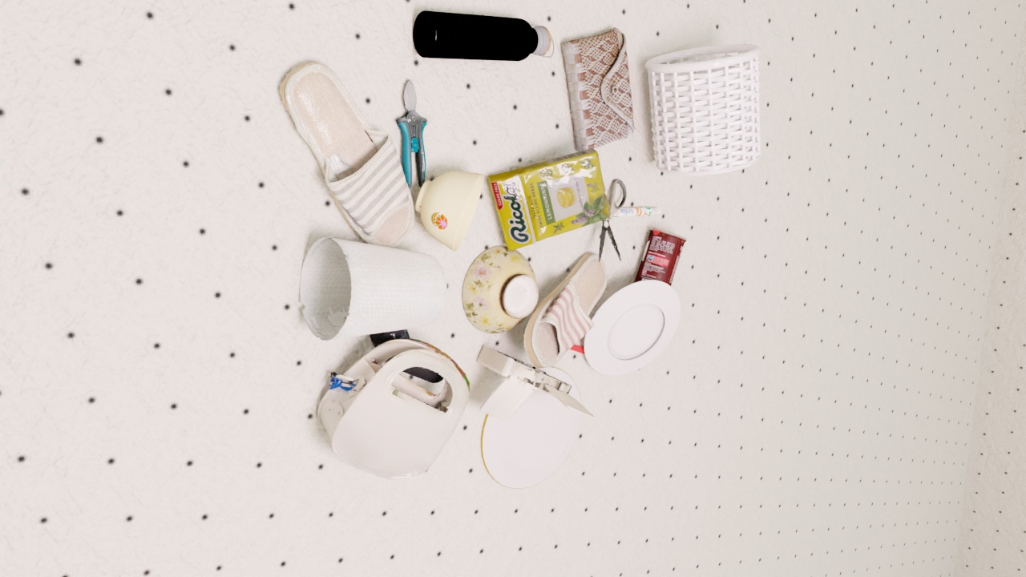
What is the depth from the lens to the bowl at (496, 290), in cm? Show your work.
Edge pixels: (500, 246), (500, 333)
Physical size parallel to the image plane: about 14.0 cm
Size in the image = 333 - 246 = 87 px
Focal length: about 740 px
Depth = focal length * physical size / size in the image = 740 * 14.0 / 87 = 119.1 cm
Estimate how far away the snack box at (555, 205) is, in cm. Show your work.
Edge pixels: (497, 213), (605, 185)
Physical size parallel to the image plane: about 17.6 cm
Size in the image = sqrt((605 - 497)^2 + (213 - 185)^2) = 112 px
Depth = focal length * physical size / size in the image = 740 * 17.6 / 112 = 116.3 cm
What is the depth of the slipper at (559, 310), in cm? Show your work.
Edge pixels: (605, 271), (528, 356)
Physical size parallel to the image plane: about 19.4 cm
Size in the image = sqrt((605 - 528)^2 + (356 - 271)^2) = 115 px
Depth = focal length * physical size / size in the image = 740 * 19.4 / 115 = 124.8 cm
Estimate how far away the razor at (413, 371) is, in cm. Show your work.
Edge pixels: (383, 332), (442, 380)
Physical size parallel to the image plane: about 11.4 cm
Size in the image = sqrt((442 - 383)^2 + (380 - 332)^2) = 76 px
Depth = focal length * physical size / size in the image = 740 * 11.4 / 76 = 111.0 cm
